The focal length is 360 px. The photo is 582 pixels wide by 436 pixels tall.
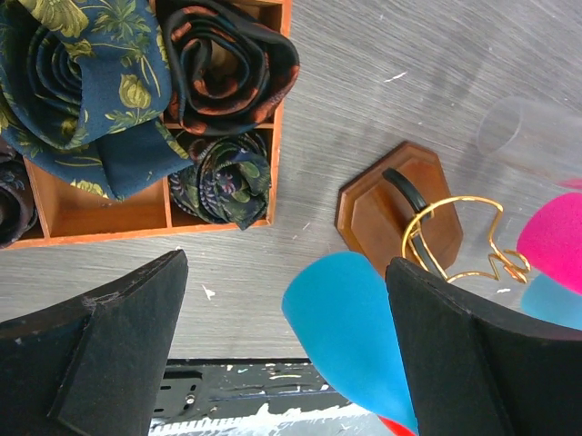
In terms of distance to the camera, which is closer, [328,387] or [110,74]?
[110,74]

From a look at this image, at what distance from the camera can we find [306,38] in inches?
11.66

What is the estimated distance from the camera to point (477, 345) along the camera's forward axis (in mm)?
79

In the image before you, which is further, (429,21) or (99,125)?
(429,21)

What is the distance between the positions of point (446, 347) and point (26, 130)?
230 mm

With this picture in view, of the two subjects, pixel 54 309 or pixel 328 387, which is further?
pixel 328 387

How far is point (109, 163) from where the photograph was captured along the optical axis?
215 mm

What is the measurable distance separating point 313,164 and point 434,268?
0.214 metres

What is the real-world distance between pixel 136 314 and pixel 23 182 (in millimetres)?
186

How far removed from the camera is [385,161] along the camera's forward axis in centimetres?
37.6

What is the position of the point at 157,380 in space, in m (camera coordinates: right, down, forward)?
(-0.045, 0.054, 0.119)

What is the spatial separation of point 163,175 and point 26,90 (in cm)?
8.8

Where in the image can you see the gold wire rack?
[496,257]

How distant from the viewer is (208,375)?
450 millimetres

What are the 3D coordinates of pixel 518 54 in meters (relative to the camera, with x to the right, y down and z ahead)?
(0.244, -0.178, 0.378)

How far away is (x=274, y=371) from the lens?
492mm

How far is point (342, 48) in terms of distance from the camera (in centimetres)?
31.0

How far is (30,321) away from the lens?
75 millimetres
